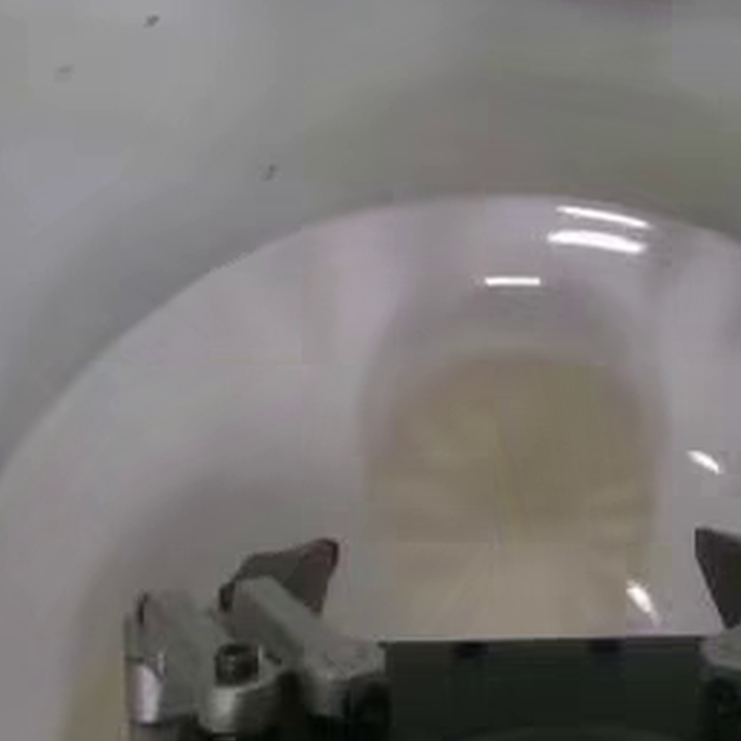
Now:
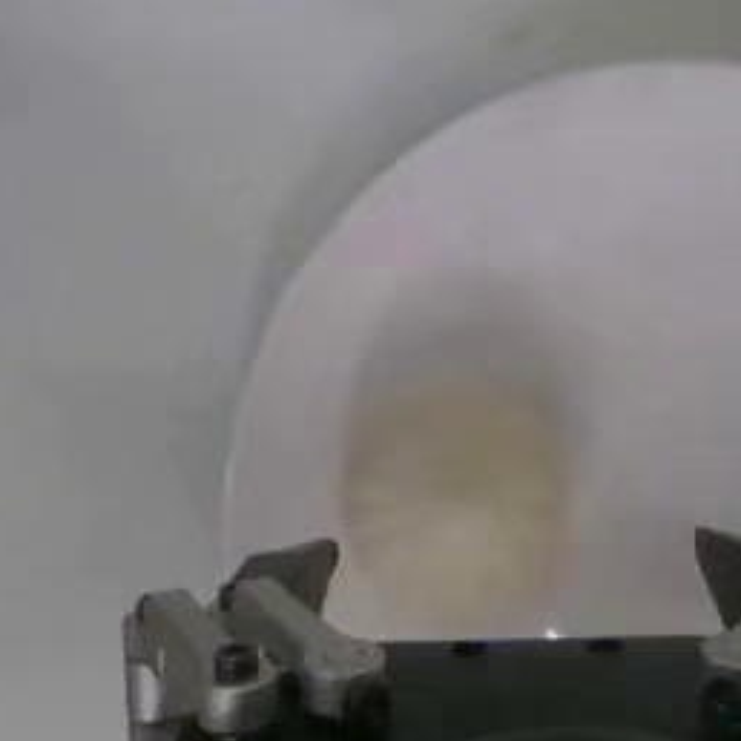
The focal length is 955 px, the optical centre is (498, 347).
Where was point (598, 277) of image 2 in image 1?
[378, 484]
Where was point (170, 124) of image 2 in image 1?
out of view
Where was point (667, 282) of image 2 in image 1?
[467, 482]
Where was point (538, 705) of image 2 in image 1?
on the gripper
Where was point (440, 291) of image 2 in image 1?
[173, 526]
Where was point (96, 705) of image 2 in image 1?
out of view
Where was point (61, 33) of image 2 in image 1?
out of view
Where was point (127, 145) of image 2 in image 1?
out of view
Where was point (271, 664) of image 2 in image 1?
on the gripper
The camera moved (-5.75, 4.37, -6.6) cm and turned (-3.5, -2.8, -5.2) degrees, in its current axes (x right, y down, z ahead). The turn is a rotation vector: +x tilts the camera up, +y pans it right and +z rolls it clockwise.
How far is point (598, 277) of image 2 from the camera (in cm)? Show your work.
In image 1: (378, 484)
Lens distortion: small
Without the rotation = (378, 484) rotated by (3.5, 2.8, 5.2) degrees = (417, 415)
Disparity in x = 417 − 598 = -181 px
Pixels from centre = 417 − 498 = -81 px
Depth = (focal length × move right − pixels from centre × move ahead) ÷ disparity = (955 × (-5.75) − (-81) × (-6.6)) ÷ (-181) = (-5491.25 − 534.6) ÷ (-181) = -6025.85 ÷ (-181) = 33.3 cm
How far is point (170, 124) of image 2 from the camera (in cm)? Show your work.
In image 1: out of view, so can't triangulate
Depth ≈ 34.1 cm
